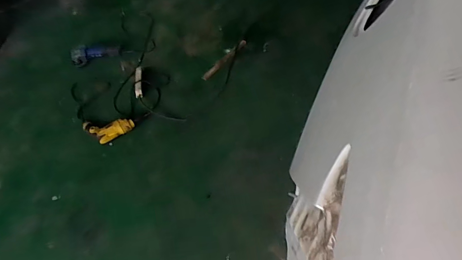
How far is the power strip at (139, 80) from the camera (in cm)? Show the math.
Endpoints: (138, 66), (138, 98)
True size ≈ 15.4 cm
Size in the image = 98 - 66 = 32 px
Focal length ≈ 350 px
Depth = focal length · true size / size in the image = 350 · 15.4 / 32 = 168.4 cm
